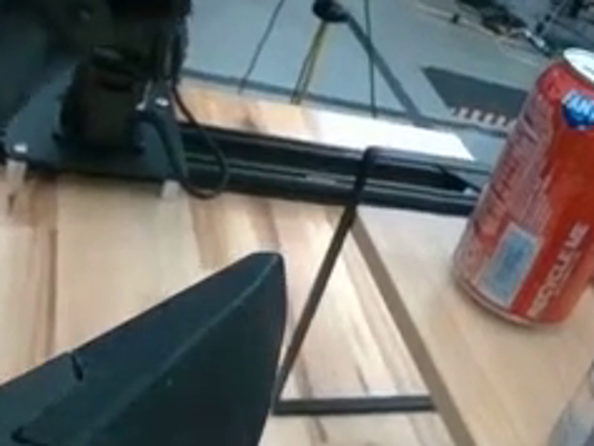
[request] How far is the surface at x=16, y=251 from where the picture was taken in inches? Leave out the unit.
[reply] 21.9
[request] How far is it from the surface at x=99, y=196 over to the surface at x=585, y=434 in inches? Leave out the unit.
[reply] 17.0
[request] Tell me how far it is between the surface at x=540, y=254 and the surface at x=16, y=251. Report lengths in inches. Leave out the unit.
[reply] 13.5
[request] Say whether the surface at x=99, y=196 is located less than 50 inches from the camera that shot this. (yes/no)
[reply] Yes.
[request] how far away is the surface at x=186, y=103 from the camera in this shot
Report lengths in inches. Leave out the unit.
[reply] 30.5
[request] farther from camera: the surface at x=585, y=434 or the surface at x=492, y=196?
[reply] surface at x=492, y=196
